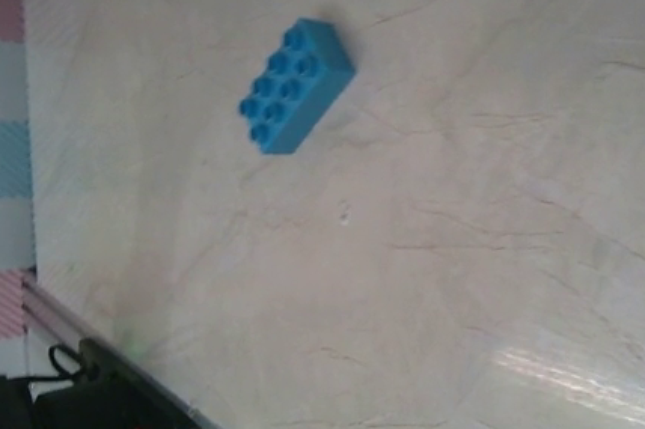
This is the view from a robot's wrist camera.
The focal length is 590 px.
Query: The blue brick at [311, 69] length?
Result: 6.7 cm
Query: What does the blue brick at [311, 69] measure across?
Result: 3.4 cm
